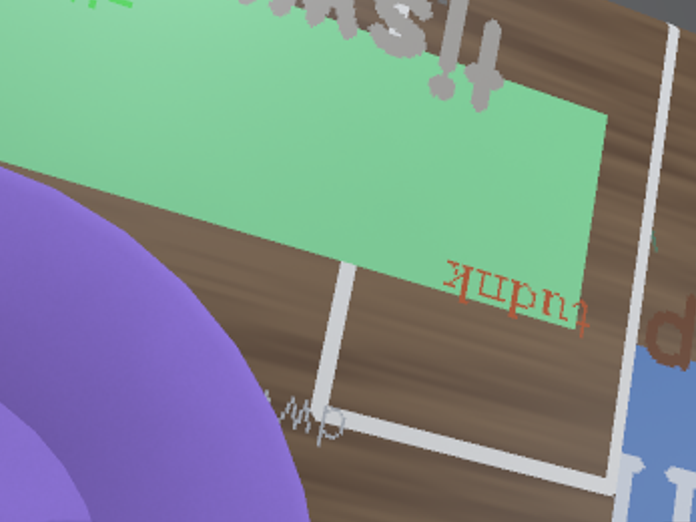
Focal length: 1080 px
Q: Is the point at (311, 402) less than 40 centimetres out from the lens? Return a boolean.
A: True
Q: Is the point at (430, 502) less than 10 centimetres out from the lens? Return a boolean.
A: False
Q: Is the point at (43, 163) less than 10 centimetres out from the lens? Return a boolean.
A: False
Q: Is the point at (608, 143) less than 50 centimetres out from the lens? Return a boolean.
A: True
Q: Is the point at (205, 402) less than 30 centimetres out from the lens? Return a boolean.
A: True
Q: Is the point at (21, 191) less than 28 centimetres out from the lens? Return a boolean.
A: True
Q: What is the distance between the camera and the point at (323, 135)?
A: About 22.7 centimetres.
